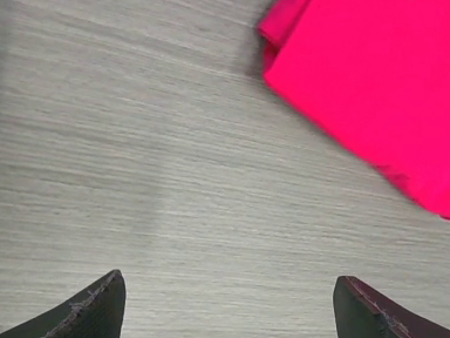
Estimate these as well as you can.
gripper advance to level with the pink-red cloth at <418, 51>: 250 mm
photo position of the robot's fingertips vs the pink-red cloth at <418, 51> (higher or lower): lower
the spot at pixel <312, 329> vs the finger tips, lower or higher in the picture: lower
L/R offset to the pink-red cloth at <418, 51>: 142 mm right
